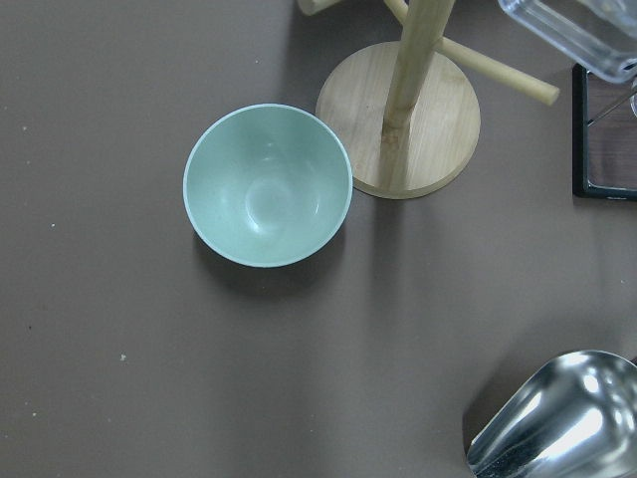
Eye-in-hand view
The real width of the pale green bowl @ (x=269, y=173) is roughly 13.4 centimeters.
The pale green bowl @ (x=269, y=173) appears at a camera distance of 41.5 centimeters.
